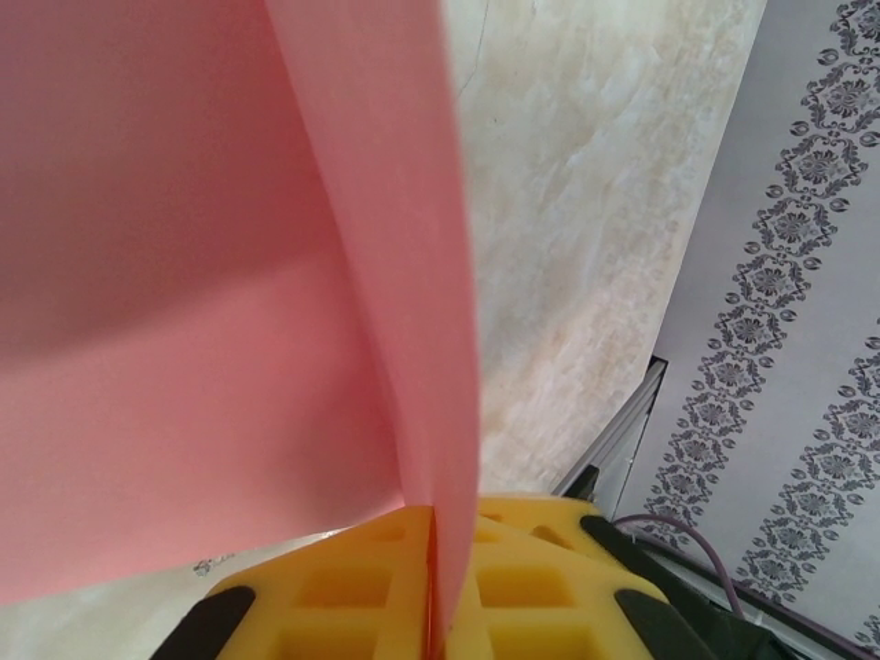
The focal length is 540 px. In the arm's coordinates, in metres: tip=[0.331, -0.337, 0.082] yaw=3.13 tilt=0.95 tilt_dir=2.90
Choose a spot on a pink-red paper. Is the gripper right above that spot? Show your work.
Pink-red paper: at (239, 356)
Where the gripper would land: (229, 396)
Offset right in the picture ≈ 0.005 m
Offset up in the picture ≈ 0.007 m
Picture right, in the arm's axes = (cos(yaw), sin(yaw)) = (cos(3.13), sin(3.13)) = (-1.000, 0.012)
Picture up, in the arm's axes = (-sin(yaw), cos(yaw)) = (-0.012, -1.000)
Move = offset right × picture right + offset up × picture up = 0.005 × (-1.000, 0.012) + 0.007 × (-0.012, -1.000) = (-0.005, -0.007) m
Goal = tip + move = (0.331, -0.337) + (-0.005, -0.007) = (0.326, -0.344) m
Distance to move = √((-0.005)² + (-0.007)²) = 0.009 m
Lined up (within 0.02 m)? 0.009 < 0.02, so yes
